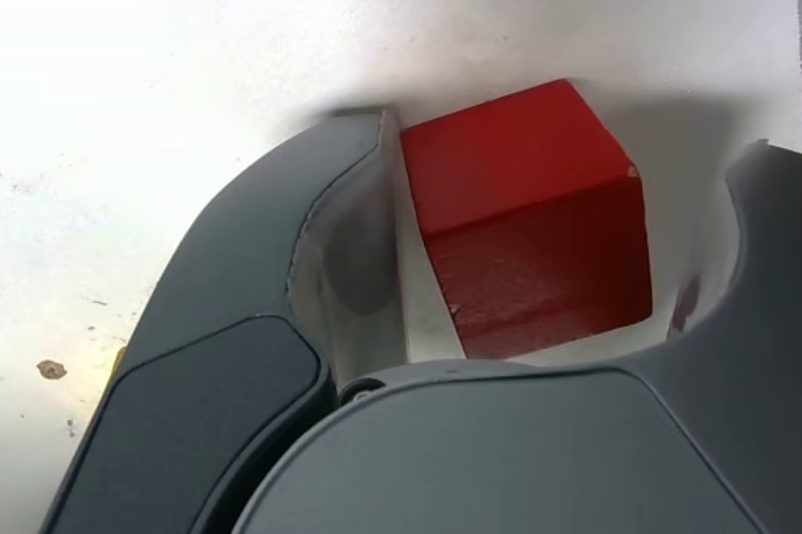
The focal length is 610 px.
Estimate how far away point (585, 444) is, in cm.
5.4
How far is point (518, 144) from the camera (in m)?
0.122
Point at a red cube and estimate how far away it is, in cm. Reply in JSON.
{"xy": [527, 199], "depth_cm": 10.8}
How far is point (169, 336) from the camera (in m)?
0.075
